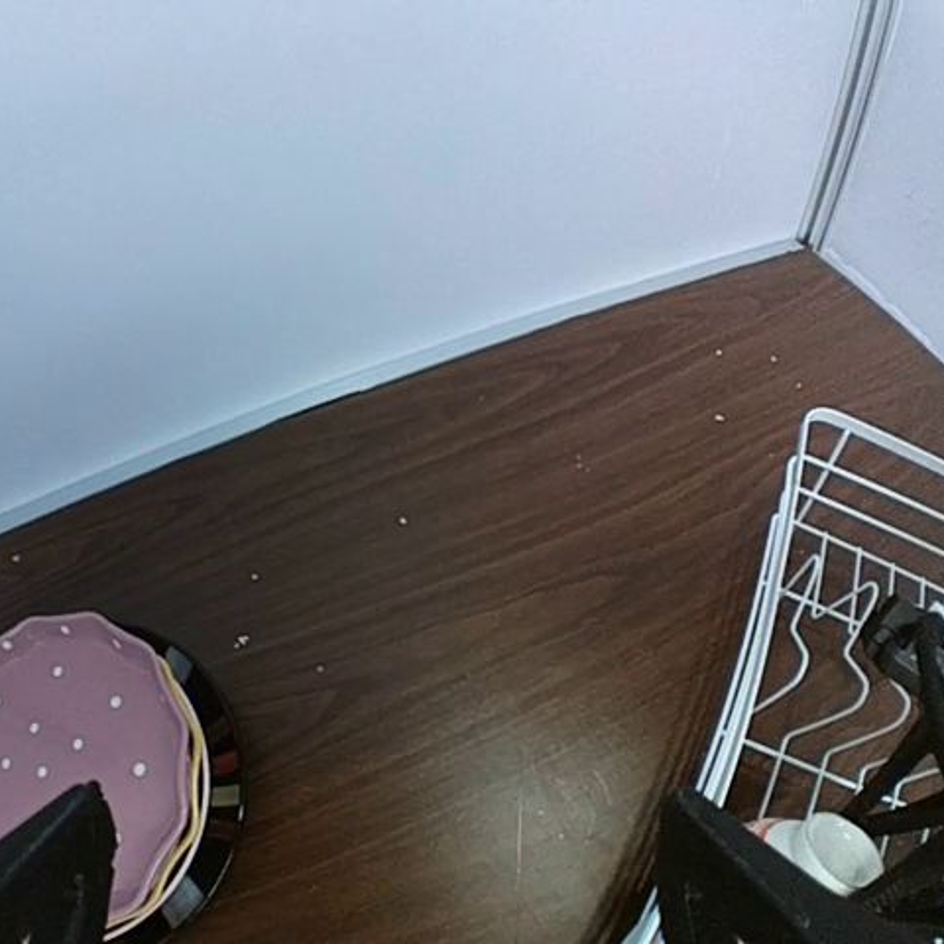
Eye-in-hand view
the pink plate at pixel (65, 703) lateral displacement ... 18.5 cm left
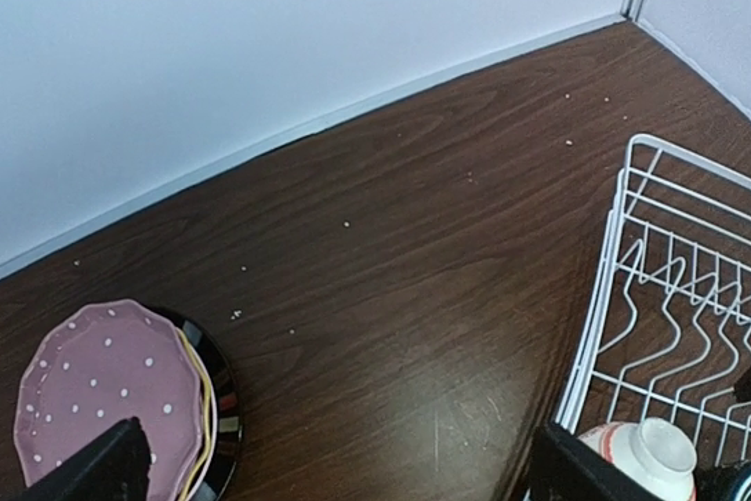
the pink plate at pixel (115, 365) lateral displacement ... 18.5 cm left
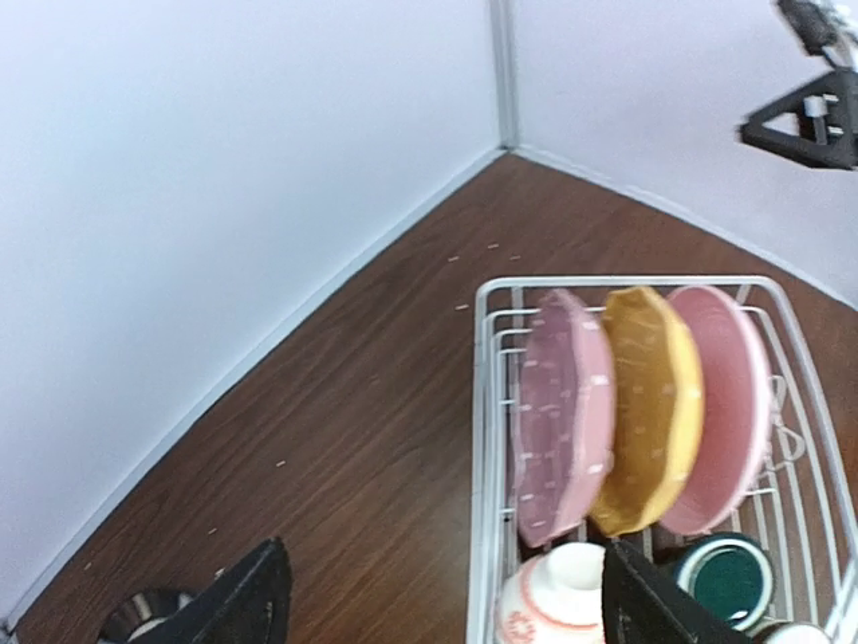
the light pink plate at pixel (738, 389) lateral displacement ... 19.4 cm right
